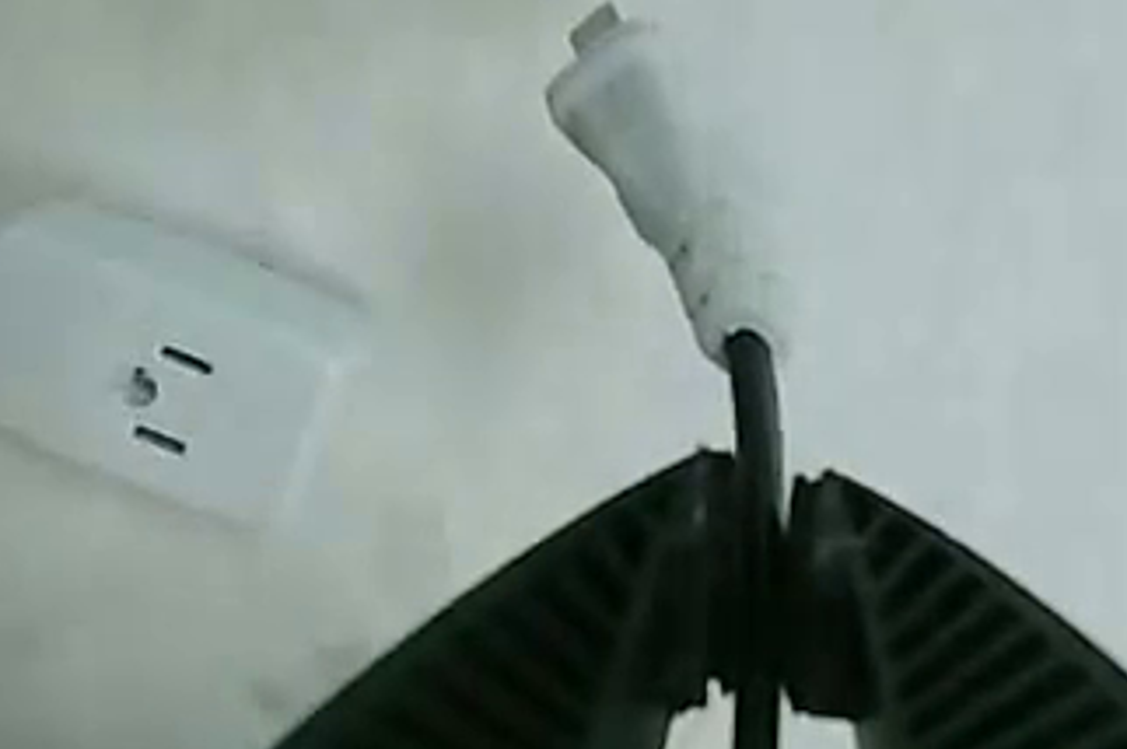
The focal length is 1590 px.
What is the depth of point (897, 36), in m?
0.211
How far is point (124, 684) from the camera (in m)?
0.234
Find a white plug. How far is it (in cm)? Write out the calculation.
Pixel: (124, 344)
Edge pixels: (79, 459), (167, 234)
Span in pixels = sqrt((167 - 79)**2 + (459 - 234)**2) = 242 px
True span ~ 3.2 cm
Distance from the camera = focal length * true span / span in pixels = 1590 * 3.2 / 242 = 21.0 cm
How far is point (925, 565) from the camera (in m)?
0.119
